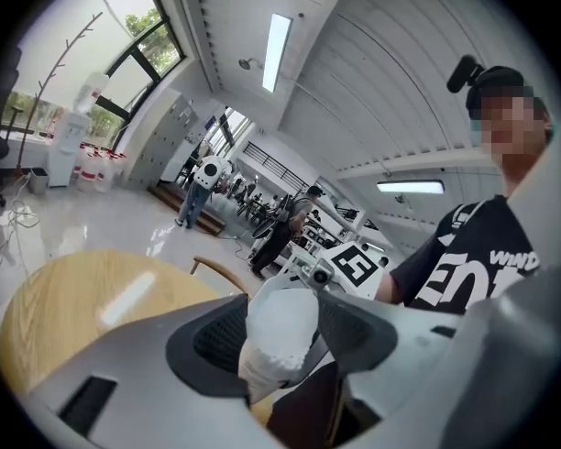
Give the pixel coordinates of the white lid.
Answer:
[280,323]

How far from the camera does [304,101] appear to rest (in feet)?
6.080

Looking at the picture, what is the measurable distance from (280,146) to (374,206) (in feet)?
13.041

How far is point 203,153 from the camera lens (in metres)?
3.829

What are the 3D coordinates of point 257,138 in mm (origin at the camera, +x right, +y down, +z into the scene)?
(-906, -3342, 4833)

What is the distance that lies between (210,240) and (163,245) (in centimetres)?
96.0

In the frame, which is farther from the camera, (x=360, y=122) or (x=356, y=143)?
(x=356, y=143)

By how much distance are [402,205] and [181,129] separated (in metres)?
5.028

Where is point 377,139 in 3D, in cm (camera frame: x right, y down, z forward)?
(149.2, -131.5, 167.9)

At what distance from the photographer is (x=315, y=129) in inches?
94.68

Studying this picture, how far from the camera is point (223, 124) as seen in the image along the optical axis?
3.974 m

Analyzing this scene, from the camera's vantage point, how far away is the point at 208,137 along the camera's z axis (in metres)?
3.941

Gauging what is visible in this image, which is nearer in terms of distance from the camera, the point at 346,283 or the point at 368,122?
the point at 346,283

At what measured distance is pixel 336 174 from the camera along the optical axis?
336.1 centimetres

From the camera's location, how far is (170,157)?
2.244 meters

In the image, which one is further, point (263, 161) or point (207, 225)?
point (263, 161)

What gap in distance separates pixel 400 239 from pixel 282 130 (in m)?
5.020

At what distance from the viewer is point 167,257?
129.2cm
